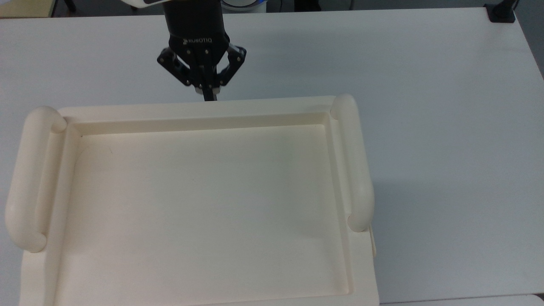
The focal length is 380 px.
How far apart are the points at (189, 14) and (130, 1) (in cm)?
7.3
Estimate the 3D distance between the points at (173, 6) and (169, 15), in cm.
1.6
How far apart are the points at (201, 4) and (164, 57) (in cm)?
10.9
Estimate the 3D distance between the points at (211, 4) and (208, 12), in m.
0.010
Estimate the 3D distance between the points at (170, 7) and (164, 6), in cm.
1.5
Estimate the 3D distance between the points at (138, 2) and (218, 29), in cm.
11.2
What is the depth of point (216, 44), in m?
0.516
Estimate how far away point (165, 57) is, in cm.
53.9
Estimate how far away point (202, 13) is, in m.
0.467
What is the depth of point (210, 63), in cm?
53.0
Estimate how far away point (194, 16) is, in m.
0.466
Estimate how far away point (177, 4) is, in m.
0.466
